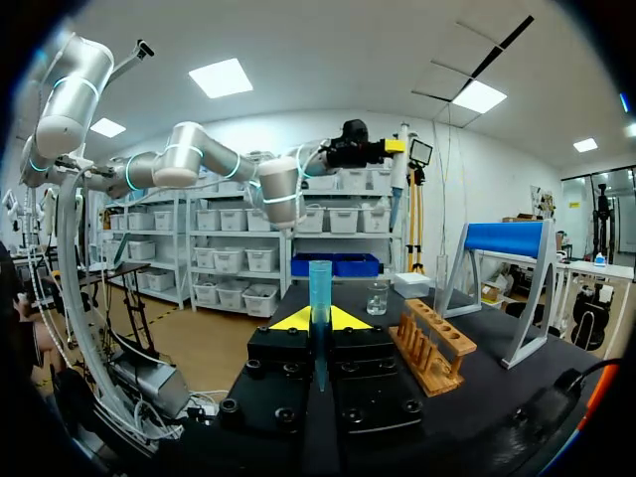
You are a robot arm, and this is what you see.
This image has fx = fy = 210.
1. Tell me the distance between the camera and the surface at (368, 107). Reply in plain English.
Roughly 2.45 m from the viewpoint.
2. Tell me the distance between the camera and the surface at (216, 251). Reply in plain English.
Roughly 1.95 m from the viewpoint.
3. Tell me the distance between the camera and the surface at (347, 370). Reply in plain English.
Roughly 0.07 m from the viewpoint.
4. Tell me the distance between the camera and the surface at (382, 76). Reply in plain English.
Roughly 1.74 m from the viewpoint.
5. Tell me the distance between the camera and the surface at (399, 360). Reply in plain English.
Roughly 0.33 m from the viewpoint.
